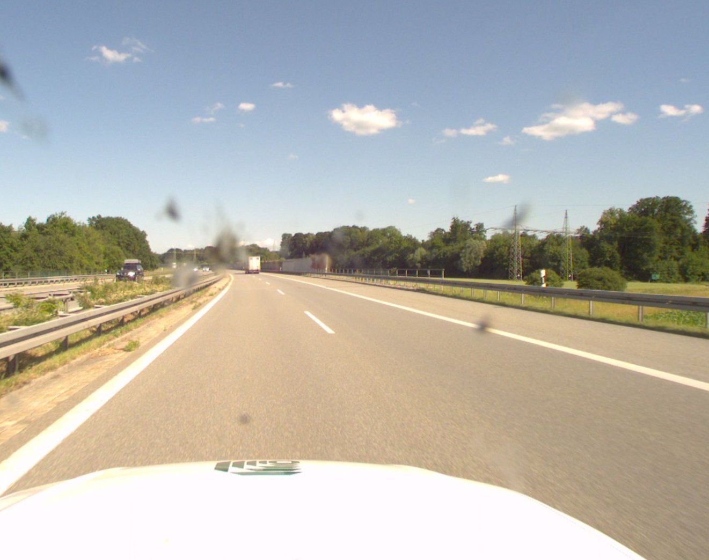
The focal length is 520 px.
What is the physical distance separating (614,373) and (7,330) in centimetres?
818

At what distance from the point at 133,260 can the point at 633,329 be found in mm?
43861

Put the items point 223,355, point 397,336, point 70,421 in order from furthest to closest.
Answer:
point 397,336 → point 223,355 → point 70,421

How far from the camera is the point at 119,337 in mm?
10896

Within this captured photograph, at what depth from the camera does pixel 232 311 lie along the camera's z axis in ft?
58.1

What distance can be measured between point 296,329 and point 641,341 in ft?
22.4

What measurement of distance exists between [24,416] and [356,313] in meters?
12.6

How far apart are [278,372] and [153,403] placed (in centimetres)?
218

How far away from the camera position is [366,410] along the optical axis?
5613 mm

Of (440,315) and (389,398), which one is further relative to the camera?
(440,315)

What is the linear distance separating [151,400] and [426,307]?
47.4 ft

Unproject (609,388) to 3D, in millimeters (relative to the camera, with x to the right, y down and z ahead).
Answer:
(2926, 1272, 7016)

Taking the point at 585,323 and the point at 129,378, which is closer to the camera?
the point at 129,378

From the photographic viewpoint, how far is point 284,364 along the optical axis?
8113mm

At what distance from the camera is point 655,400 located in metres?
6.45

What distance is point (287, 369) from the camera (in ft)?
25.6

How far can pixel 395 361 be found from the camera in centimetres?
855

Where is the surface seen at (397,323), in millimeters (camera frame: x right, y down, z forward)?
(986, 1114, 14271)

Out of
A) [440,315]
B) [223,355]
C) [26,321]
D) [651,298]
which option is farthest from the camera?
[440,315]

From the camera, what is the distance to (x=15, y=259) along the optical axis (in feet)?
203

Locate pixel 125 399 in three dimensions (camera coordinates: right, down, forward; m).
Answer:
(-2.68, 1.39, 5.73)

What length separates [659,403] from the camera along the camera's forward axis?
248 inches

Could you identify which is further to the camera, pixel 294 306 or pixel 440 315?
pixel 294 306
